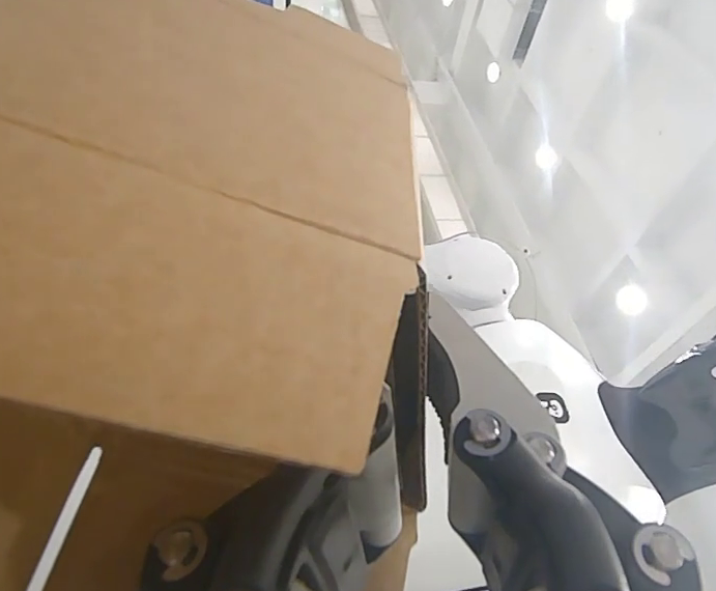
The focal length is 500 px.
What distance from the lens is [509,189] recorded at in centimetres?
583.4

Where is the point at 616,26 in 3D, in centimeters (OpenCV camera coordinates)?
(250.3, -264.0, 451.9)

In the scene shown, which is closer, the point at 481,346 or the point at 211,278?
the point at 211,278

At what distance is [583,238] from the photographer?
16.733ft

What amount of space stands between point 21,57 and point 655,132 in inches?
211.75

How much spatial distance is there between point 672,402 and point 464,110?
6.442 metres

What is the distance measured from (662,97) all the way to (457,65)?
2839 mm

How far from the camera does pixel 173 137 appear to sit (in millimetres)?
81

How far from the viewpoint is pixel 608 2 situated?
450.7cm

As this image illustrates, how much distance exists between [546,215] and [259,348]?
5.929m

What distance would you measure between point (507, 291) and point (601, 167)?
5053 mm

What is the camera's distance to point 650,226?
4.518 m

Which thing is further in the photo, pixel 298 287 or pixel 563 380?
pixel 563 380

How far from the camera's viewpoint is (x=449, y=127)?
256.76 inches

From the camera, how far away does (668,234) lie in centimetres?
438.4

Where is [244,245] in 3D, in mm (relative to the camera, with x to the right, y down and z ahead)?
(-16, -7, 72)

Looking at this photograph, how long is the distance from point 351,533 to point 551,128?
6.004m

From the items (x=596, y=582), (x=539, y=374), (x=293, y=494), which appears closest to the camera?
(x=596, y=582)

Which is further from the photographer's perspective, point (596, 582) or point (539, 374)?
point (539, 374)

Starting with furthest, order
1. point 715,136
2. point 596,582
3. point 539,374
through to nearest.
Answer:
point 715,136
point 539,374
point 596,582

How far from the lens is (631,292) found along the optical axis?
4660mm

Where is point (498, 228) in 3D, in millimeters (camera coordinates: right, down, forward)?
(1695, -808, 5854)

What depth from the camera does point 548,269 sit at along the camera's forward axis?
5498 millimetres
